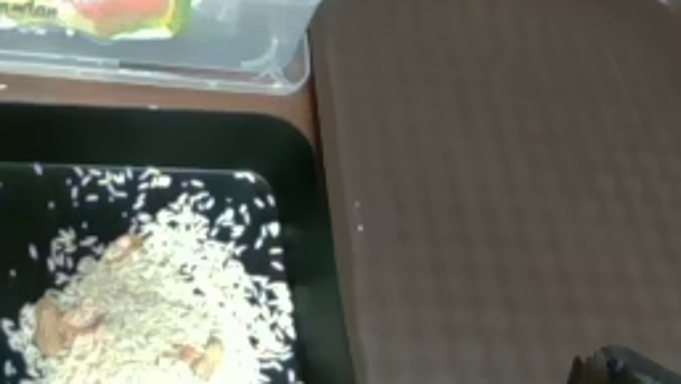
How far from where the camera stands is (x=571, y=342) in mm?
470

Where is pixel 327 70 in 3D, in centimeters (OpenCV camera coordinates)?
(-0.9, -7.2, 50.7)

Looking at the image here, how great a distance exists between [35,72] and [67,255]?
11.1 centimetres

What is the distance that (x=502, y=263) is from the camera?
0.481 meters

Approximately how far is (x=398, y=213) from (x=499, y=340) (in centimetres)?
8.0

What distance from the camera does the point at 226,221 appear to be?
1.449ft

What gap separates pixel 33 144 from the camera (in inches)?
16.42

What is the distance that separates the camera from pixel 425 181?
49.3 centimetres

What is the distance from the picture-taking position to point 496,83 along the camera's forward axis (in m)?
0.550

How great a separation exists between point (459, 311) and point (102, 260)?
0.594ft

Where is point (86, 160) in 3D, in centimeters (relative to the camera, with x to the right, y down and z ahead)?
(-13.1, -1.6, 43.0)

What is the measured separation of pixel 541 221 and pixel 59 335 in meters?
0.269

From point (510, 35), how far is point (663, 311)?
0.190 m

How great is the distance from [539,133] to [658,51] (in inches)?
5.23

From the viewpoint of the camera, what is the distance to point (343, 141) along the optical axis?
489mm

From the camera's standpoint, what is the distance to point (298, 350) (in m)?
0.420

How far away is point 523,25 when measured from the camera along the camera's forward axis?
0.585 m

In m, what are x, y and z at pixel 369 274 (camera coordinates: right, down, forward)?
(0.012, 0.041, 0.452)
